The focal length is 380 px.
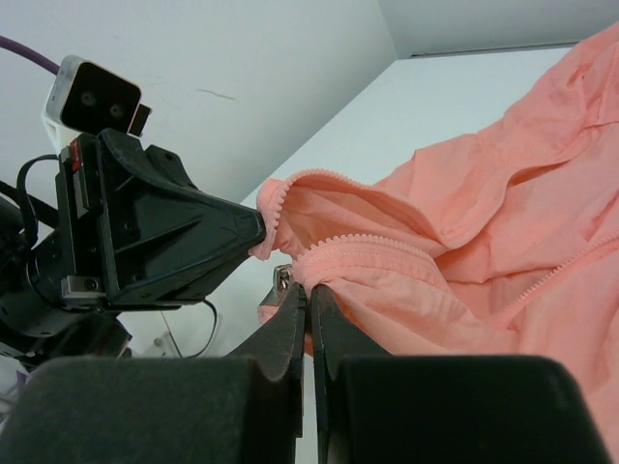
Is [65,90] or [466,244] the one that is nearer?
[65,90]

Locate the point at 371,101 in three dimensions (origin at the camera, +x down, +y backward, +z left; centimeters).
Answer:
(-26.3, -75.3, -11.5)

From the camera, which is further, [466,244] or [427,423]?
[466,244]

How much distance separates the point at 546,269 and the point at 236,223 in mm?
274

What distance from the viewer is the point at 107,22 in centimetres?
60.2

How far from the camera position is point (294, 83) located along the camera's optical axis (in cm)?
80.9

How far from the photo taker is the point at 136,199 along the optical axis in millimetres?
203

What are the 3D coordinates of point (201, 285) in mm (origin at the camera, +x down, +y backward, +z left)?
(28, -205, 61)

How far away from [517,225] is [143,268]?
319mm

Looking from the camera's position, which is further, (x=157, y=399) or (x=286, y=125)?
(x=286, y=125)

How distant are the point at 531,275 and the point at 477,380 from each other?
1.109 feet

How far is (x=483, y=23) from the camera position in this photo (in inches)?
27.06

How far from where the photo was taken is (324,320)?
104 mm

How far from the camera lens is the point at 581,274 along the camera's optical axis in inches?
11.23

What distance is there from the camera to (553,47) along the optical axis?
1.889ft

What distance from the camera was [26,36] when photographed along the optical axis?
0.554 m

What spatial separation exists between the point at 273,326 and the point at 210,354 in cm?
41.8
